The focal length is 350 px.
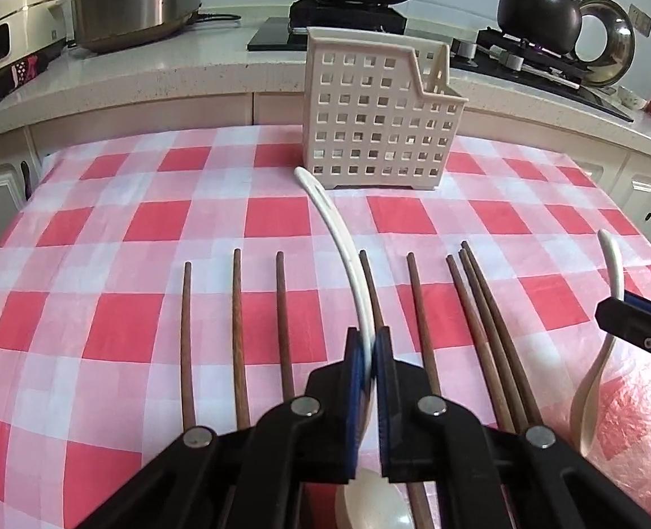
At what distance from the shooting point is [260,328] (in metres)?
0.221

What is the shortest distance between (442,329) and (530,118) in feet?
1.344

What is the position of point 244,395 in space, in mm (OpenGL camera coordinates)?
(-48, -75, -188)

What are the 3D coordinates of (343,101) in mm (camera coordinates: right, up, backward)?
(13, 139, -275)

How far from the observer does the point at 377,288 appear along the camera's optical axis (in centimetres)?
25.2

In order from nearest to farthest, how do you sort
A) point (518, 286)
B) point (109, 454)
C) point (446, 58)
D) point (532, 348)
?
point (109, 454), point (532, 348), point (518, 286), point (446, 58)

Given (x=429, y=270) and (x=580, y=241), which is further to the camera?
(x=580, y=241)

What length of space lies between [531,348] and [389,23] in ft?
1.909

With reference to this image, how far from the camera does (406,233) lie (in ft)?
0.981

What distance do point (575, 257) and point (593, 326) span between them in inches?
3.67

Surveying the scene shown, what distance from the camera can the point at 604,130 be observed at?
17.48 inches

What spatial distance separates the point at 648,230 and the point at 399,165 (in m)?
0.956

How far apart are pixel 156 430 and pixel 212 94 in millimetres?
383

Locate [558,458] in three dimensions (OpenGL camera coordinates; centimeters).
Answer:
(4.6, -4.1, -5.1)

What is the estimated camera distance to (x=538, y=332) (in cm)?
22.6

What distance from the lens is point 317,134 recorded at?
0.974 feet

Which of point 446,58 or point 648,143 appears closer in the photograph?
point 446,58

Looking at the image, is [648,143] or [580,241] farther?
[648,143]

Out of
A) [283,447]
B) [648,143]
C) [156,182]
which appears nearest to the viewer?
[283,447]

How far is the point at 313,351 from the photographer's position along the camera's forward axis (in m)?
0.212

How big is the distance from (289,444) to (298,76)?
407mm

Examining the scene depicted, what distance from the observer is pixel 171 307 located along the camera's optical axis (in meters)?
0.227

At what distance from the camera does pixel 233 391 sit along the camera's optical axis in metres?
0.189
